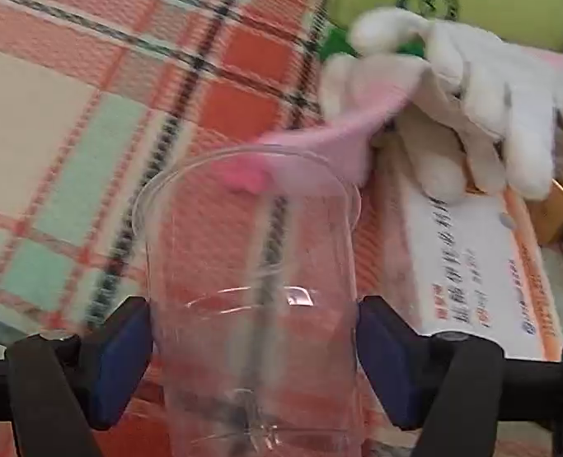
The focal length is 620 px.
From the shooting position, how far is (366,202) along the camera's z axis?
0.256 metres

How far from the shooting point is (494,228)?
0.793ft

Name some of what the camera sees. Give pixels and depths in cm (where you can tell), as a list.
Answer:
- white glove (495,106): 20.6 cm
- pink cloth (306,160)
- clear plastic cup (252,304)

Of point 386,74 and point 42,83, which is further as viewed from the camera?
point 42,83

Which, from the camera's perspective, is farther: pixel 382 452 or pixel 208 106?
pixel 208 106

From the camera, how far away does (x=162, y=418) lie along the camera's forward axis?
0.165m

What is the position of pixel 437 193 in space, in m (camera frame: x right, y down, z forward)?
(0.062, -0.013, 0.239)

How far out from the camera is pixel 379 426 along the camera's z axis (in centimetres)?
18.6

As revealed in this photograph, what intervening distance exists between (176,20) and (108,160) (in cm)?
10.7

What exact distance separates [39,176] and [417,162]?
0.478ft

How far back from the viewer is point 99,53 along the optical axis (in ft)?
0.841

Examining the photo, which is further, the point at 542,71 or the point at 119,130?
the point at 542,71

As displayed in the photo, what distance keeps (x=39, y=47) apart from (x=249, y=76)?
9.9cm

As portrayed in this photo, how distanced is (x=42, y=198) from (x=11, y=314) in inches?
1.87

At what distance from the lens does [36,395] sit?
81mm

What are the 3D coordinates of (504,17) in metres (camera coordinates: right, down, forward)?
(0.127, -0.116, 0.316)

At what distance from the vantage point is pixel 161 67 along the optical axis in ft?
0.870

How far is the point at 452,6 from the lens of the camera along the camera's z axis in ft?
1.043
